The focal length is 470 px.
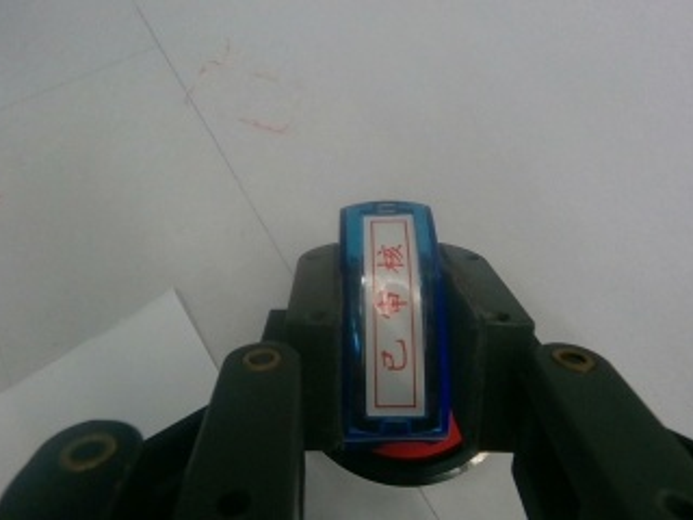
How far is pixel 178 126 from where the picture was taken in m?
0.179

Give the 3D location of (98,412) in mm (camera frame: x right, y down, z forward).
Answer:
(-75, 46, 141)

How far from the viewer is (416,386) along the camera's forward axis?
0.083 metres

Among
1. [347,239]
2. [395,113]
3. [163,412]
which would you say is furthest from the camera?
[395,113]

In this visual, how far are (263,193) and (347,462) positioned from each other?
9.4 cm

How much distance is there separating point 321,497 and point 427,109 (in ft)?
0.468

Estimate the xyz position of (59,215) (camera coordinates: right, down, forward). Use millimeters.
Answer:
(-101, -16, 164)

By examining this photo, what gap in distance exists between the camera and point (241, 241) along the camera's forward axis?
0.534 ft

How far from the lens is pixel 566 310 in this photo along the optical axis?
15.7cm

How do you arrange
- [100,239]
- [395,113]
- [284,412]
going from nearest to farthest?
[284,412], [100,239], [395,113]

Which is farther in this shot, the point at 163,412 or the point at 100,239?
the point at 100,239

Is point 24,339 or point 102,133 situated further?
point 102,133

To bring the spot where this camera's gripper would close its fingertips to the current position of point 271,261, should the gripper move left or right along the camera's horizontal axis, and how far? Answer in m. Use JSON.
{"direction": "left", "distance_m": 0.034}

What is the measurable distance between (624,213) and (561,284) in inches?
1.56

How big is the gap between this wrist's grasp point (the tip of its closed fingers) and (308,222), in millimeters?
61

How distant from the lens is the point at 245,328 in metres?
0.152

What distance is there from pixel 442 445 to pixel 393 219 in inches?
2.78

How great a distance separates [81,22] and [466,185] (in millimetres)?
173

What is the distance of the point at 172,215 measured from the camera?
166mm

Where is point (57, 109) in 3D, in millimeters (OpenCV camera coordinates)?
(-111, -58, 180)

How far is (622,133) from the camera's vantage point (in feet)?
0.605

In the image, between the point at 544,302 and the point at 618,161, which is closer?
the point at 544,302

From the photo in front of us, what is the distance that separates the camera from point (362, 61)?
193mm

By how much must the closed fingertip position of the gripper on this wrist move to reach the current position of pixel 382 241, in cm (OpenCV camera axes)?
(-0.2, -1.0, -2.2)

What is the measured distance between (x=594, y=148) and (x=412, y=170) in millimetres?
72

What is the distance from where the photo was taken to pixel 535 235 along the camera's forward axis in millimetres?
167

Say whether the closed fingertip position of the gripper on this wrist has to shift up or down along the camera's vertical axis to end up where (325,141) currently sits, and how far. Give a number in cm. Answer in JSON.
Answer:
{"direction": "up", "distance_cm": 5.1}
